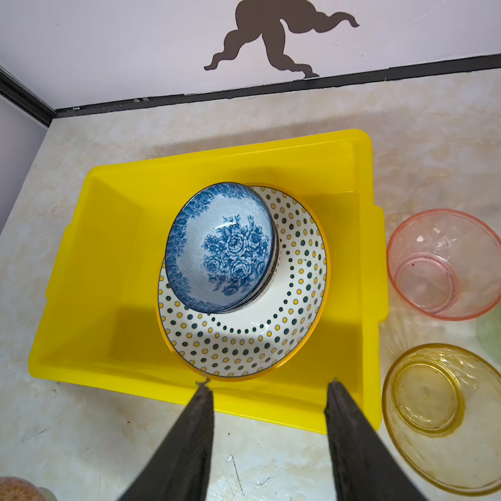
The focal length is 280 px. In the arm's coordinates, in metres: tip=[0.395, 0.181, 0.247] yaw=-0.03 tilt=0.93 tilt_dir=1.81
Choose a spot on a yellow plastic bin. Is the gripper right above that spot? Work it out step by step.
Yellow plastic bin: at (100, 345)
Where the gripper would land: (337, 378)
Offset right in the picture ~ -0.308 m
Offset up in the picture ~ 0.038 m
Picture right, in the arm's axes = (cos(yaw), sin(yaw)) = (cos(-0.03), sin(-0.03)) = (1.000, -0.030)
Picture up, in the arm's axes = (-sin(yaw), cos(yaw)) = (0.030, 1.000)
Move = offset right * picture right + offset up * picture up = -0.308 * (1.000, -0.030) + 0.038 * (0.030, 1.000) = (-0.307, 0.047) m
Goal = tip + move = (0.395, 0.181) + (-0.307, 0.047) = (0.088, 0.228) m
Distance to move = sqrt((-0.307)**2 + 0.047**2) = 0.311 m
Lined up (within 0.02 m)? 0.311 >= 0.02, so no
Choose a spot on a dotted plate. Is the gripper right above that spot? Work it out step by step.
Dotted plate: at (231, 345)
Where the gripper would land: (337, 378)
Offset right in the picture ~ -0.106 m
Offset up in the picture ~ 0.031 m
Picture right, in the arm's axes = (cos(yaw), sin(yaw)) = (cos(-0.03), sin(-0.03)) = (1.000, -0.030)
Picture up, in the arm's axes = (-sin(yaw), cos(yaw)) = (0.030, 1.000)
Move = offset right * picture right + offset up * picture up = -0.106 * (1.000, -0.030) + 0.031 * (0.030, 1.000) = (-0.105, 0.034) m
Goal = tip + move = (0.395, 0.181) + (-0.105, 0.034) = (0.290, 0.215) m
Distance to move = sqrt((-0.105)**2 + 0.034**2) = 0.110 m
Lined up (within 0.02 m)? 0.110 >= 0.02, so no
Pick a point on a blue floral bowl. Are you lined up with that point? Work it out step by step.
Blue floral bowl: at (222, 235)
Where the gripper would land: (337, 378)
Offset right in the picture ~ -0.103 m
Offset up in the picture ~ 0.136 m
Picture right, in the arm's axes = (cos(yaw), sin(yaw)) = (cos(-0.03), sin(-0.03)) = (1.000, -0.030)
Picture up, in the arm's axes = (-sin(yaw), cos(yaw)) = (0.030, 1.000)
Move = offset right * picture right + offset up * picture up = -0.103 * (1.000, -0.030) + 0.136 * (0.030, 1.000) = (-0.099, 0.139) m
Goal = tip + move = (0.395, 0.181) + (-0.099, 0.139) = (0.296, 0.320) m
Distance to move = sqrt((-0.099)**2 + 0.139**2) = 0.171 m
Lined up (within 0.02 m)? 0.171 >= 0.02, so no
